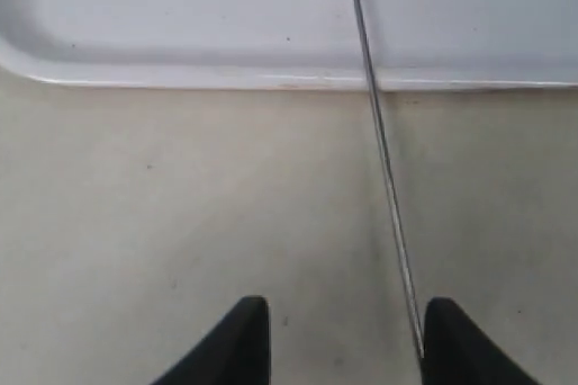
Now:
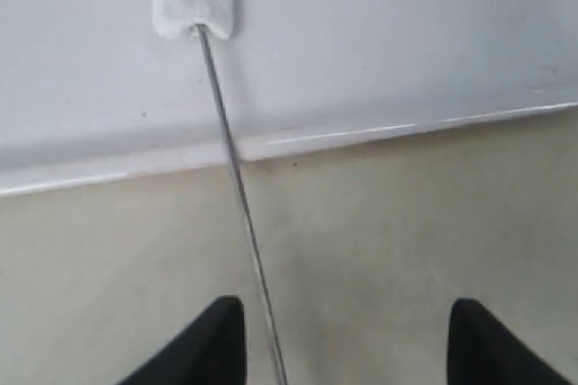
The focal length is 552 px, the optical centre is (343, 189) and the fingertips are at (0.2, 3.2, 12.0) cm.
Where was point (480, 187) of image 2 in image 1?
[577, 148]
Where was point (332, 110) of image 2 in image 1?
[452, 59]
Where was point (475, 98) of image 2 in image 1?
[577, 68]
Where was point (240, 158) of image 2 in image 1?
[377, 86]
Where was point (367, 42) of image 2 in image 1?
[486, 3]
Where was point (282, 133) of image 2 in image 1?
[410, 71]
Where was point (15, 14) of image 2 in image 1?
out of view
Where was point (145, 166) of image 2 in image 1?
[293, 80]
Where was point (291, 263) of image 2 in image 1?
[409, 189]
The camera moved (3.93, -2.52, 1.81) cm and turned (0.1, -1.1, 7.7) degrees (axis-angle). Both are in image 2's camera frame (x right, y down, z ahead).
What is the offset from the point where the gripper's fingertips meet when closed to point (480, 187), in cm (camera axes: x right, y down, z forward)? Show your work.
Match in image 1: (577, 148)
Lens distortion: small
With the camera's turn undone = (577, 148) rotated by (-0.1, 1.1, -7.7) degrees = (582, 117)
Shift in x = 582 − 480 = 102 px
Pixels from centre = 582 − 343 = 239 px
Depth = (focal length × move right − pixels from centre × move ahead) ÷ shift = (552 × 3.93 − 239 × 1.81) ÷ 102 = (2169.36 − 432.59) ÷ 102 = 1736.77 ÷ 102 = 17.0 cm
Right of the camera = (x − centre x) × depth ÷ focal length = (480 − 343) × 17.0 ÷ 552 = 4.2 cm
Down from the camera = (y − centre y) × depth ÷ focal length = (187 − 189) × 17.0 ÷ 552 = -0.1 cm
From the fingertips = (right, down, depth) − fingertips = (4.2, -0.1, 17.0) − (0.2, 3.2, 12.0) = (4.0, -3.3, 5.0) cm
Would closing now pinch that exact spot? no
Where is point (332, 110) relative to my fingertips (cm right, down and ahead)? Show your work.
Match in image 1: (452, 59)
Lens distortion: small
With the camera's turn undone = (452, 59) rotated by (-0.1, 1.1, -7.7) degrees = (445, 45)
Shift in x = 445 − 332 = 113 px
Pixels from centre = 445 − 343 = 102 px
Depth = (focal length × move right − pixels from centre × move ahead) ÷ shift = (552 × 3.93 − 102 × 1.81) ÷ 113 = (2169.36 − 184.62) ÷ 113 = 1984.74 ÷ 113 = 17.6 cm
Right of the camera = (x − centre x) × depth ÷ focal length = (332 − 343) × 17.6 ÷ 552 = -0.4 cm
Down from the camera = (y − centre y) × depth ÷ focal length = (110 − 189) × 17.6 ÷ 552 = -2.5 cm
From the fingertips = (right, down, depth) − fingertips = (-0.4, -2.5, 17.6) − (0.2, 3.2, 12.0) = (-0.6, -5.7, 5.6) cm
Would closing now pinch that exact spot? no
